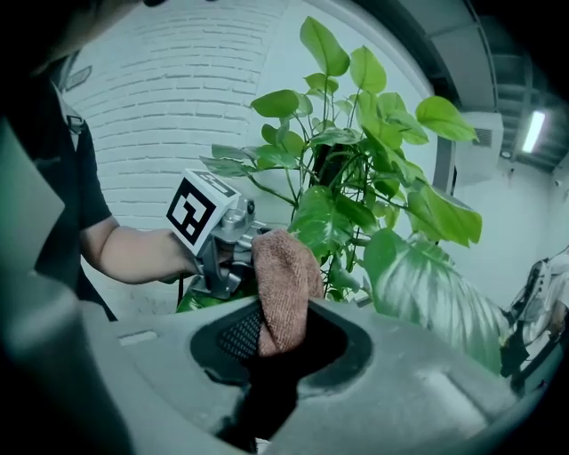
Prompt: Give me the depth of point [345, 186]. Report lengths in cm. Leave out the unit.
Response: 31.7

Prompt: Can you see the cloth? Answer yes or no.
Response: yes

